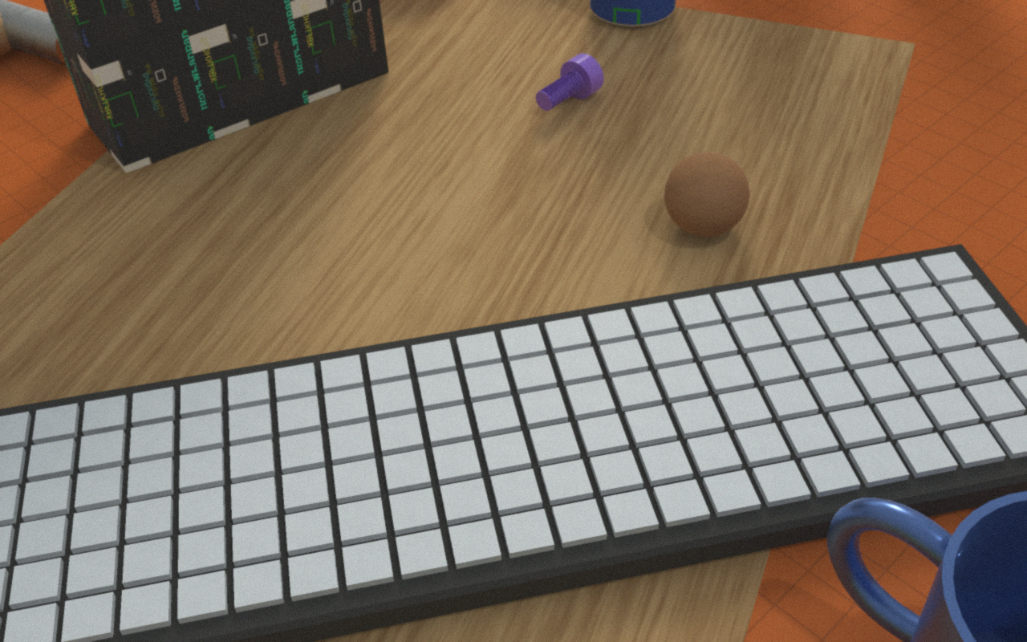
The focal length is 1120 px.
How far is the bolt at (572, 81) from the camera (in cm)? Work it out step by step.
Actual size ≈ 4.2 cm
Edges: (537, 104), (599, 65)
Size in pixels = √((599 − 537)² + (104 − 65)²) = 73 px
Depth = focal length × actual size / size in pixels = 1120 × 4.2 / 73 = 64.4 cm
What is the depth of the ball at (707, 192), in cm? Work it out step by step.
Actual size ≈ 3.9 cm
Edges: (676, 224), (736, 164)
Size in pixels = √((736 − 676)² + (224 − 164)²) = 85 px
Depth = focal length × actual size / size in pixels = 1120 × 3.9 / 85 = 51.4 cm
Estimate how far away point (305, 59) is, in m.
0.62
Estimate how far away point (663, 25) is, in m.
0.69
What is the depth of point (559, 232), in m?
0.55
